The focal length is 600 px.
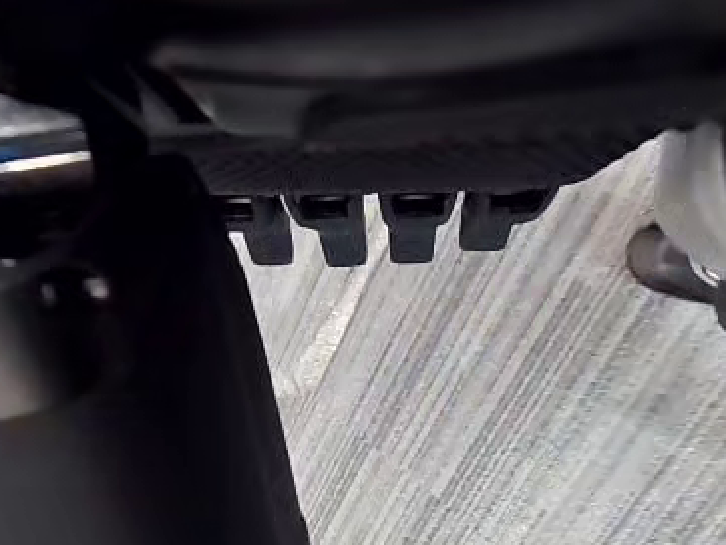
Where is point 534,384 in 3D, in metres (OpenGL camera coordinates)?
(0.158, -0.104, -0.546)

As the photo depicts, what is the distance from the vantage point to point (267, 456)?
0.061 m

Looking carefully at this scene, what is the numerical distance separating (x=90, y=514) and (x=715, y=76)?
61 mm

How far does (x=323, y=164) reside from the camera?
0.068 meters

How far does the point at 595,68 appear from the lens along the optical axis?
2.00 inches

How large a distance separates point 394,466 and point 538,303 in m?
0.221

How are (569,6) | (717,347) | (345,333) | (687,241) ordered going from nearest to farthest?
(569,6), (687,241), (717,347), (345,333)

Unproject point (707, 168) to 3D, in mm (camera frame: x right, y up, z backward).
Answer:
(41, 12, -74)

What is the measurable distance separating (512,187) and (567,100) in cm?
2.7

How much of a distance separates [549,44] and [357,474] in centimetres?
62.5

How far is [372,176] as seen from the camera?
0.073m

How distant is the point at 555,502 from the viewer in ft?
1.746

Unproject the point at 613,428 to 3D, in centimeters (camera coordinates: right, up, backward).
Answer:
(21.8, -13.6, -51.5)

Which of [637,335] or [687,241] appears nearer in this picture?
[687,241]

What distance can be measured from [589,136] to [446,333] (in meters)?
0.534

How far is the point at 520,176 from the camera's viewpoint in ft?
0.248

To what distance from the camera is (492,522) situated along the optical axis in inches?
21.93

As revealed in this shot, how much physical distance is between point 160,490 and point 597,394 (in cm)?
53.1

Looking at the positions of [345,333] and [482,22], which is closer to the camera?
[482,22]

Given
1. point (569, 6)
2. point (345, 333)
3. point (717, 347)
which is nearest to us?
point (569, 6)

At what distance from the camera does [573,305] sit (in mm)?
535

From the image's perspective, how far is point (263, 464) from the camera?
0.059 m

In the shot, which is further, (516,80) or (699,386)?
(699,386)
